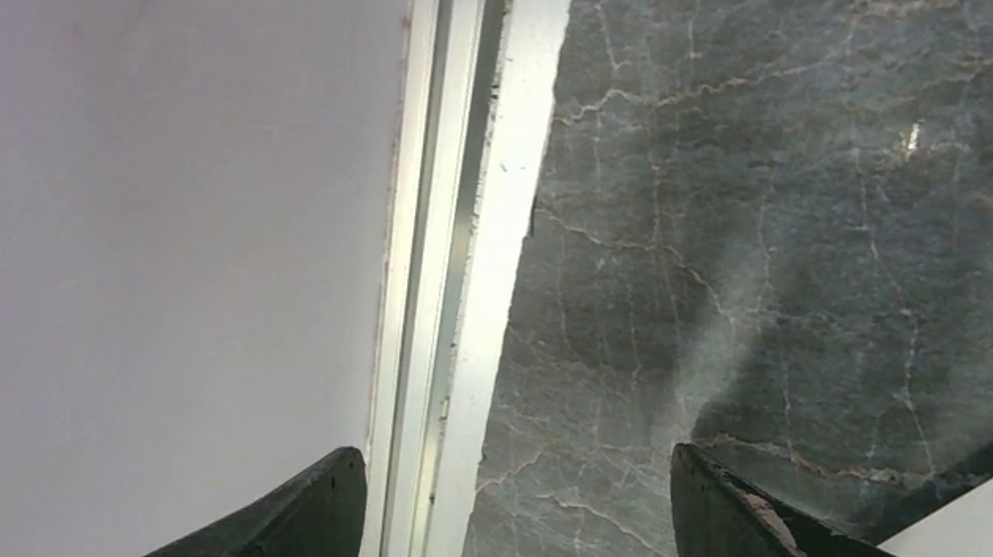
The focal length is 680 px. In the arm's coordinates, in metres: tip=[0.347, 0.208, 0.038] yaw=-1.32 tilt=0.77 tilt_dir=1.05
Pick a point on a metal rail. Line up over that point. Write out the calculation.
Metal rail: at (452, 360)
Where the gripper would land: (577, 420)
Error right in the picture: about -0.056 m
Error up in the picture: about -0.001 m
Picture right, in the arm's axes = (cos(yaw), sin(yaw)) = (cos(-1.32), sin(-1.32)) = (0.248, -0.969)
Picture up, in the arm's axes = (-sin(yaw), cos(yaw)) = (0.969, 0.248)
Move = error right * picture right + error up * picture up = -0.056 * (0.248, -0.969) + (-0.001) * (0.969, 0.248) = (-0.015, 0.054) m
Target = tip + move = (0.347, 0.208) + (-0.015, 0.054) = (0.332, 0.262) m
Distance to move = sqrt((-0.015)^2 + 0.054^2) = 0.056 m
Lined up to begin with (within 0.02 m)? 0.056 >= 0.02, so no
